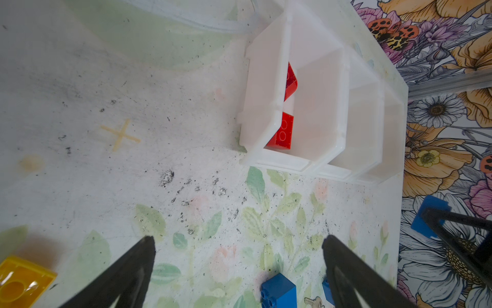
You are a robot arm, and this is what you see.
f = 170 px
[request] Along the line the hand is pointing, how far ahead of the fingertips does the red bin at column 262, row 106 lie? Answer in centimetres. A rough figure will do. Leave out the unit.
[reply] 13
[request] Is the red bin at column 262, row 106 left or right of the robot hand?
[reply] right
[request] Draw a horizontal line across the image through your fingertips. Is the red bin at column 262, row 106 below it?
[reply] no
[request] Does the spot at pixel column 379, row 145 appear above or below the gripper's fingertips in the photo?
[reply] above
